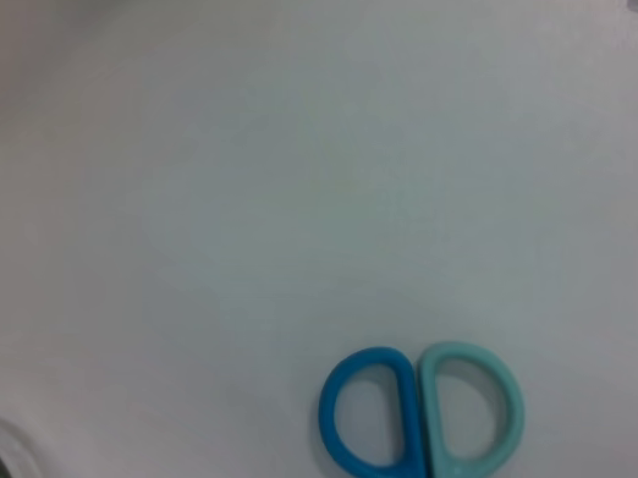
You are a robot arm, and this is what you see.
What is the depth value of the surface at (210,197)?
The surface at (210,197) sits about 21.7 cm away.
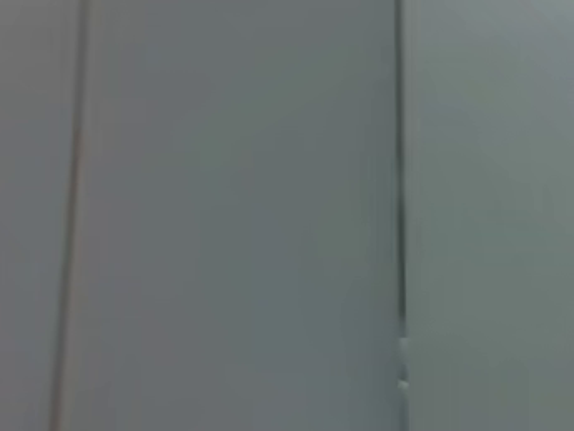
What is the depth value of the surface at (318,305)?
The surface at (318,305) sits about 78.9 cm away.
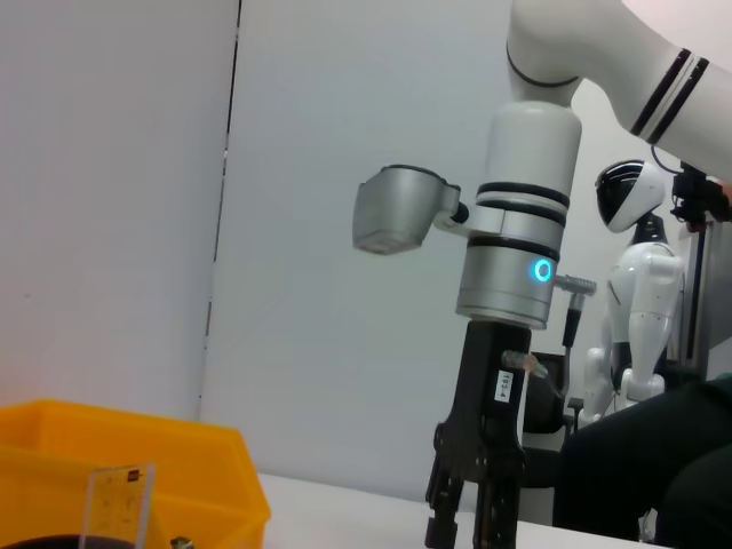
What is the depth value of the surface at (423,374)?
The surface at (423,374) sits about 82.7 cm away.
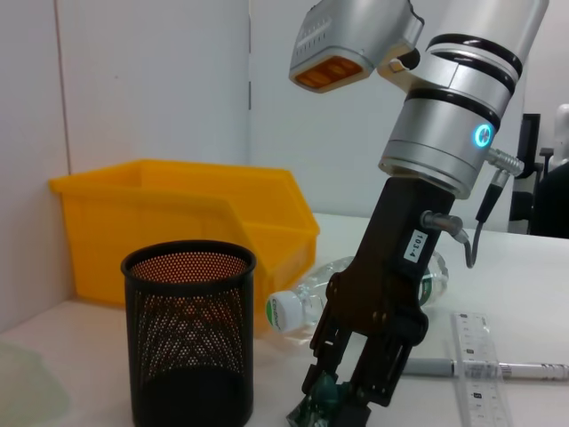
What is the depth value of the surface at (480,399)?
The surface at (480,399) sits about 36.6 cm away.
